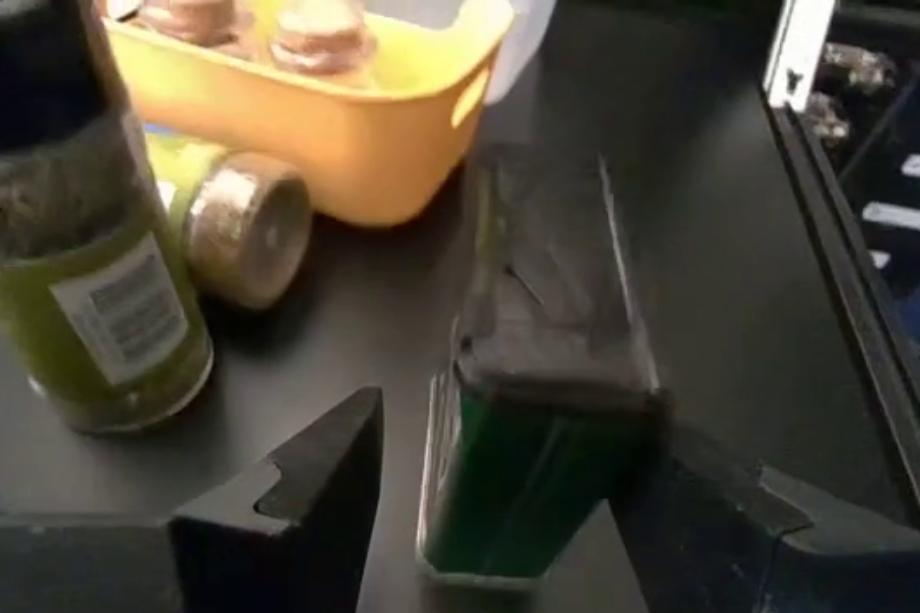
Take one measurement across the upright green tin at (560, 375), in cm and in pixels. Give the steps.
True span ~ 2.9 cm
Edges: (451, 356), (664, 393)
Apparent span = sqrt((664 - 451)**2 + (393 - 356)**2) = 216 px
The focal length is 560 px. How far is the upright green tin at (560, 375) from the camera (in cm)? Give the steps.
Depth = focal length * true span / apparent span = 560 * 2.9 / 216 = 7.5 cm
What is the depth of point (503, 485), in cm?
9.2
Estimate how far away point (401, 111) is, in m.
0.167
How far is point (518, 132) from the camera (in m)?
0.271
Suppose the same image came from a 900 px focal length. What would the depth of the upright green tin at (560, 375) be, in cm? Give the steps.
Depth = focal length * true span / apparent span = 900 * 2.9 / 216 = 12.1 cm
